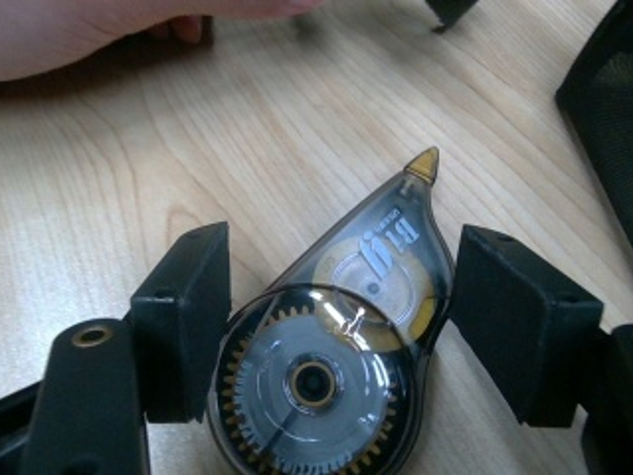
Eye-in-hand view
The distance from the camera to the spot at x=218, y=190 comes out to 0.13 meters.
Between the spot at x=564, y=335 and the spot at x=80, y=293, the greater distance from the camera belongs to the spot at x=80, y=293.
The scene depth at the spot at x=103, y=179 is 0.13 meters.
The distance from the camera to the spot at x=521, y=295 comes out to 0.07 meters.
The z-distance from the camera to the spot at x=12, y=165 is 0.13 meters.
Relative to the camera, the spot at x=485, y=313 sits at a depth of 0.09 meters.
